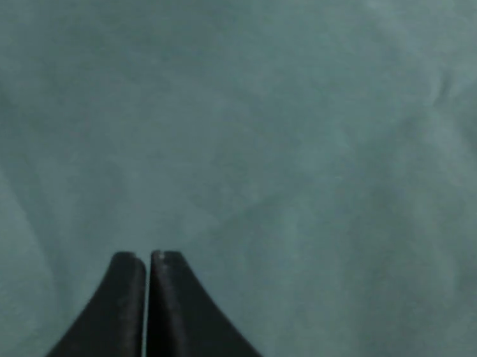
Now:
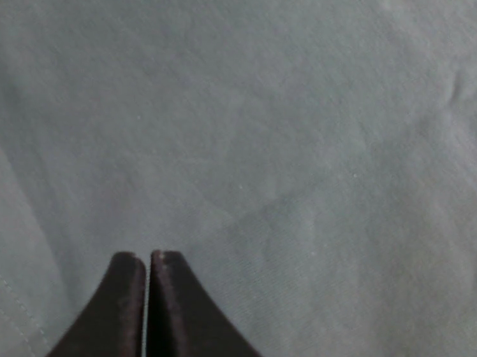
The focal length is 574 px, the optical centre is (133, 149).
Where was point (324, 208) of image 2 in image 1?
[313, 210]
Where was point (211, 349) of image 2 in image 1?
on the gripper
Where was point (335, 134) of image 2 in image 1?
[320, 136]
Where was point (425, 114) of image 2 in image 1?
[412, 114]
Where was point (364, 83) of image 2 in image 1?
[348, 84]
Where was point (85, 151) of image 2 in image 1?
[73, 156]
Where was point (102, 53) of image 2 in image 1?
[87, 60]
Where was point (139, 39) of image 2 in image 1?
[122, 45]
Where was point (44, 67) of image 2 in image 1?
[31, 75]
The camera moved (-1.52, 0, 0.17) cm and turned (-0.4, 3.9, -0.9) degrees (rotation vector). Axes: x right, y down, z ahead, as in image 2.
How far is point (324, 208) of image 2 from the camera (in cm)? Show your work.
Same point in image 1: (313, 210)
Lens distortion: small
With the camera's turn undone = (313, 210) rotated by (0.4, -3.9, 0.9) degrees = (270, 207)
Disparity in x = 270 - 324 = -54 px
Pixels from centre = 270 - 133 = 137 px
Depth = (focal length * move right - pixels from centre * move ahead) / disparity = (574 * (-1.52) - 137 * 0.17) / (-54) = (-872.48 - 23.29) / (-54) = -895.77 / (-54) = 16.6 cm
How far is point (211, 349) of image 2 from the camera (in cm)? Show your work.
Same point in image 1: it moves with the camera, so can't triangulate
Depth by eye: about 7.9 cm
